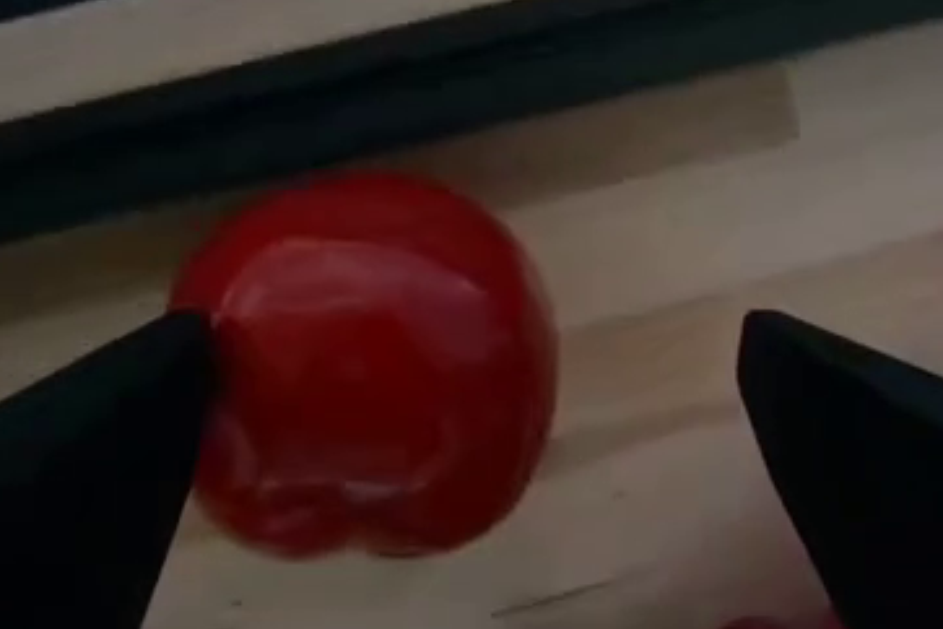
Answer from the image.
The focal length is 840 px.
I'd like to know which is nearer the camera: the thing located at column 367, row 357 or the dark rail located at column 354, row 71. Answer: thing located at column 367, row 357
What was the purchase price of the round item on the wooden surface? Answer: The photo cannot show that.
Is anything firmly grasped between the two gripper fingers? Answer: No, the gripper is open.
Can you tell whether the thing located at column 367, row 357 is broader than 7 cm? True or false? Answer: false
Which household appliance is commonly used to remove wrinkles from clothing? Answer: An iron.
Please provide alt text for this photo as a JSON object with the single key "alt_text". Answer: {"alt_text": "A shiny, round red object on a light wooden surface, seen between two dark gripper fingers, with a dark bar behind it."}
